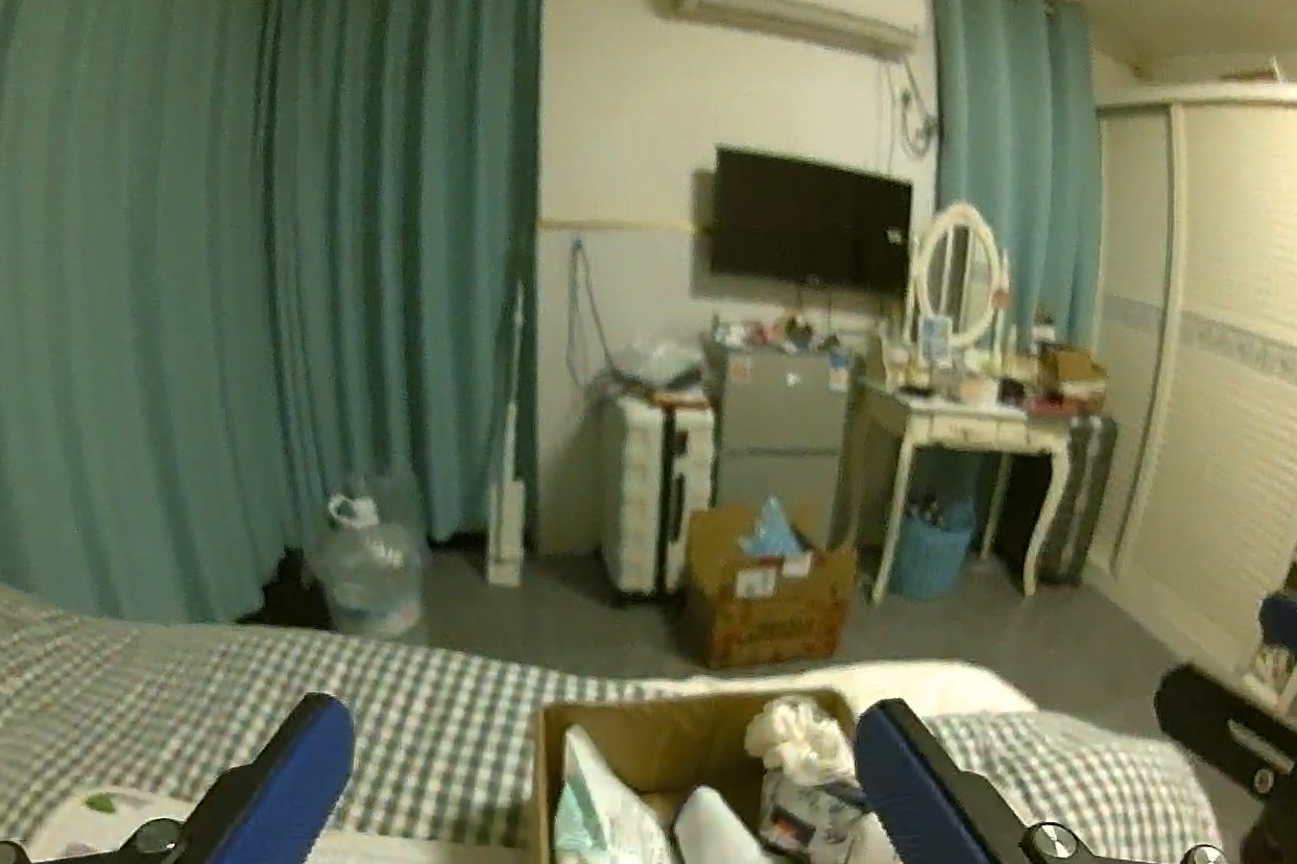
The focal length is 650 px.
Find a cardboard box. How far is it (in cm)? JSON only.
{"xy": [751, 612], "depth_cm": 158.6}
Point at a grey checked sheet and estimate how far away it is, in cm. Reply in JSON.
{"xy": [79, 705], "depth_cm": 44.8}
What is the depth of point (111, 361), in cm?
101.7
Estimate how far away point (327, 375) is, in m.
1.958
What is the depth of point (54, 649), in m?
0.534
